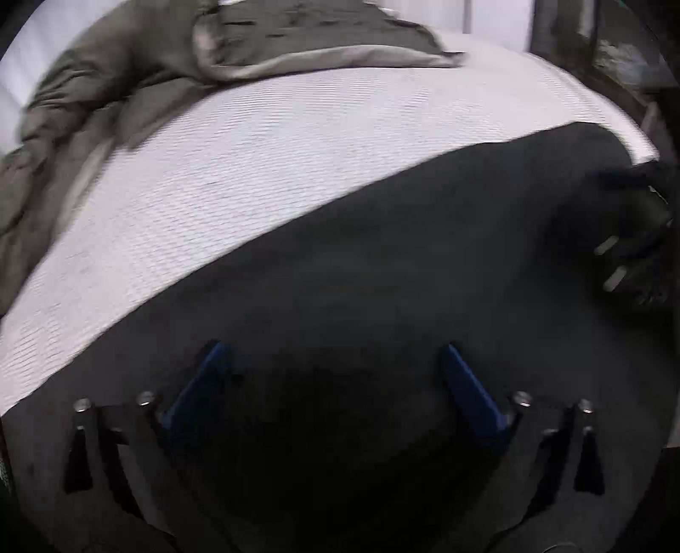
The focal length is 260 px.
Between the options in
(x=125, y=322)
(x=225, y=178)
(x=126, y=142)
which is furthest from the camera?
(x=126, y=142)

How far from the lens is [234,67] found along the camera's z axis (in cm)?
35.1

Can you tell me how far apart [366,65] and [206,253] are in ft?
1.34

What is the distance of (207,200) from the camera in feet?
0.68

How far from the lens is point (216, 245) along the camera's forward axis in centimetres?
17.8

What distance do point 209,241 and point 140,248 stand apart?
0.08m

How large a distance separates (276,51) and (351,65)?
142 mm

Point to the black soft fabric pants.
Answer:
(383, 264)

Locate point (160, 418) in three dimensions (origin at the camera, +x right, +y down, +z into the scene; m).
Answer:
(-0.056, 0.046, 0.060)

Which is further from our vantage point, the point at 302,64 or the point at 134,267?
the point at 302,64

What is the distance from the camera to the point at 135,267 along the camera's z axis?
0.582 ft

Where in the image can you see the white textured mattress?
(264, 162)

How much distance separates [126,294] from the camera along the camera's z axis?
0.538ft

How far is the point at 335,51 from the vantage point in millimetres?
326

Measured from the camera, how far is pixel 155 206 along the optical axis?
8.50 inches

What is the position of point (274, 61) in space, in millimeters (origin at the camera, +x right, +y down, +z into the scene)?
(-109, -378, 346)

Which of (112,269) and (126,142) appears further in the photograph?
(126,142)

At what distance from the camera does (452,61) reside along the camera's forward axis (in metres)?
0.33

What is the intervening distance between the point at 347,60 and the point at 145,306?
0.46 metres
